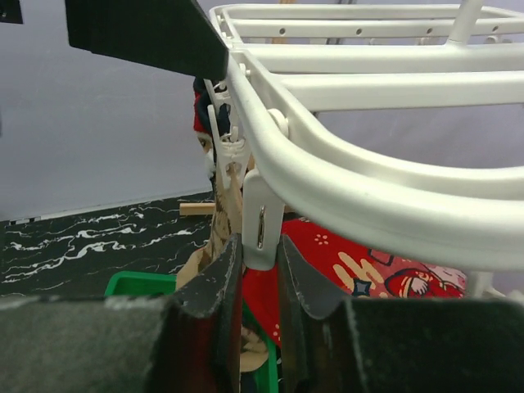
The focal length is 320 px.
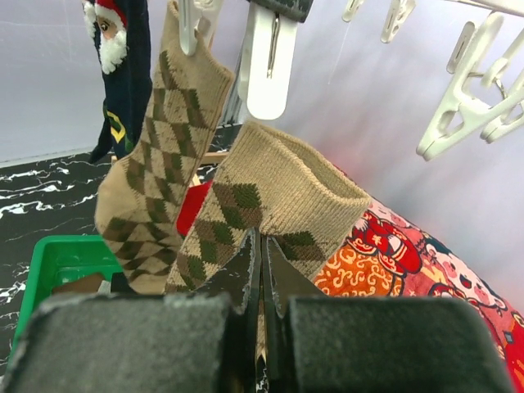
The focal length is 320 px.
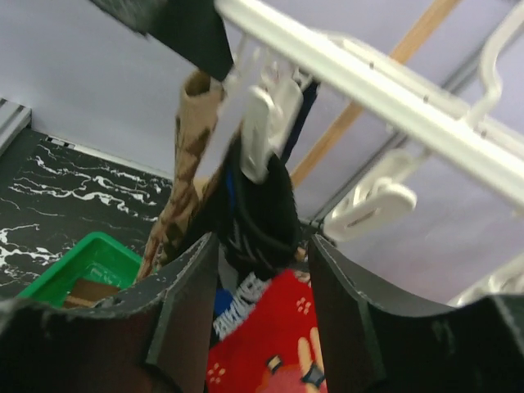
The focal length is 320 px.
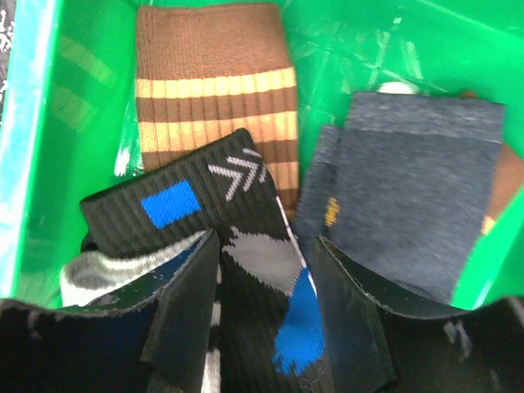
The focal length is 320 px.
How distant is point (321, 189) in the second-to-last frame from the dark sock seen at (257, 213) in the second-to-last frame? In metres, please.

Looks like 0.706 metres.

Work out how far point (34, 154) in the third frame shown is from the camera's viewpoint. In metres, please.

About 0.575 metres from the camera.

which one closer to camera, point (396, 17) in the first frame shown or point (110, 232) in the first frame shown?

That would be point (396, 17) in the first frame shown.

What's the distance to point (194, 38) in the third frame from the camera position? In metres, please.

About 0.169 metres.

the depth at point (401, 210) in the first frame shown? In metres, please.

Roughly 0.061 metres from the viewpoint.

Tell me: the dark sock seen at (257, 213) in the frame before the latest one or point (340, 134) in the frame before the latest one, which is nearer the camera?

The dark sock seen at (257, 213) in the frame before the latest one is the nearer one.

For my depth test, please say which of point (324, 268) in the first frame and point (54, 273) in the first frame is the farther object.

Point (54, 273) in the first frame is more distant.

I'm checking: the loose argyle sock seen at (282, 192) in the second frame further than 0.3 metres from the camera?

No.

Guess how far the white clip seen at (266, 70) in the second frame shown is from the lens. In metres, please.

The white clip seen at (266, 70) in the second frame shown sits about 0.111 metres away.

